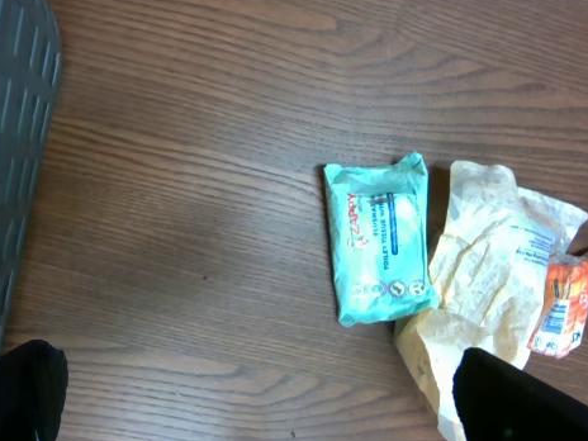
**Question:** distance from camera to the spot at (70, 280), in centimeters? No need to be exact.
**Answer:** Roughly 30 centimeters

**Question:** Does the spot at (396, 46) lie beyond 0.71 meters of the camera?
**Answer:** No

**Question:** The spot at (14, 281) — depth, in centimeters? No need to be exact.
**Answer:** Roughly 28 centimeters

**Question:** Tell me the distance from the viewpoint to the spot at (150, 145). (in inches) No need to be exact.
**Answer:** Roughly 12 inches

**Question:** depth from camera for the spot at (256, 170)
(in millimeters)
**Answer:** Roughly 318 millimeters

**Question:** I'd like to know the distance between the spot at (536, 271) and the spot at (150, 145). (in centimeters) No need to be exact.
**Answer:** Roughly 30 centimeters

